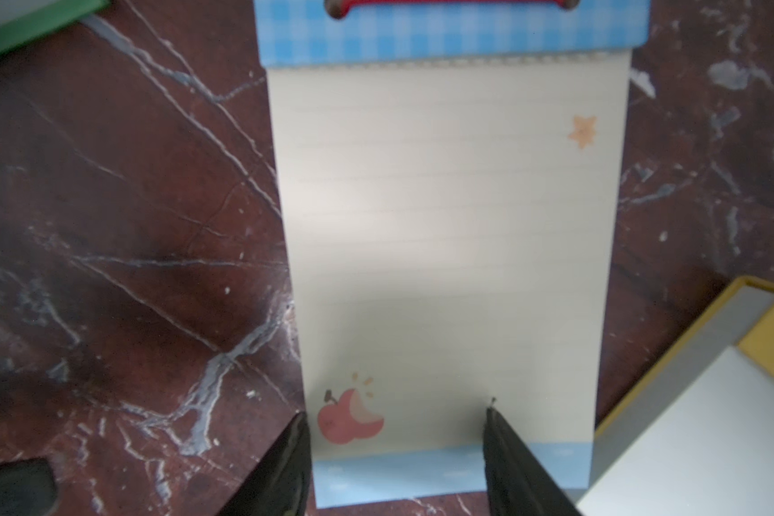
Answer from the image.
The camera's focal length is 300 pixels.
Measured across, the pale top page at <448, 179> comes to 0.09 meters.
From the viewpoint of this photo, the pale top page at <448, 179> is 0.08 meters away.
